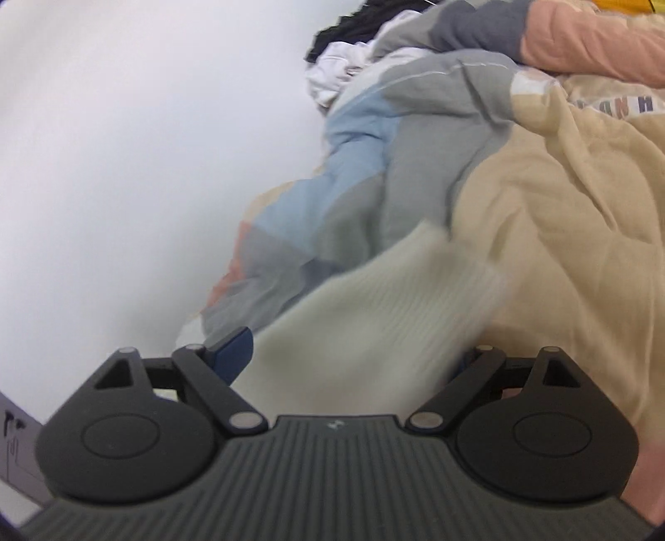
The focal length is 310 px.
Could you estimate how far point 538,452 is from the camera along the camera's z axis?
0.04m

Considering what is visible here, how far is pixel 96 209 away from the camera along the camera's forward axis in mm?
743

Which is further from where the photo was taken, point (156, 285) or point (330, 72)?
point (156, 285)

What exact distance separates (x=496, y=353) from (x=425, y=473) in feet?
0.19

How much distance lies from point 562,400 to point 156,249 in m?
1.03

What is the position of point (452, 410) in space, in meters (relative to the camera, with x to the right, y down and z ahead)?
(0.025, 0.033, 0.061)

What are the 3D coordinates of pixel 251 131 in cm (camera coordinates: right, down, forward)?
(-28.3, -42.3, 91.1)

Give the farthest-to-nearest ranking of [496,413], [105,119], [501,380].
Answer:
[105,119], [501,380], [496,413]

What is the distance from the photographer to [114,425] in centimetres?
4.6

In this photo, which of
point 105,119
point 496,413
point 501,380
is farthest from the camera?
point 105,119

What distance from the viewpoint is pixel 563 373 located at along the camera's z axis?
0.228ft

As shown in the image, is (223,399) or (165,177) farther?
(165,177)

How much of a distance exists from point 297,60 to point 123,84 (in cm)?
60.2

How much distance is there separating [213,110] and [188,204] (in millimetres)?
311

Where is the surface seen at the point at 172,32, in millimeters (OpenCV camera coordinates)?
(-546, -753, 697)

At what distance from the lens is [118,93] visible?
2.234ft

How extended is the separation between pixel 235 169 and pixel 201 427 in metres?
0.97

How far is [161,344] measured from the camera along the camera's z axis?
3.043 feet

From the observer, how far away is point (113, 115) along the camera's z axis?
69.5 cm

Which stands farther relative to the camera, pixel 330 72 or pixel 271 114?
pixel 271 114

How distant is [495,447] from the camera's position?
4.6 centimetres

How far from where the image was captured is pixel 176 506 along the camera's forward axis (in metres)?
0.03

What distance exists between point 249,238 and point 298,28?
953 mm
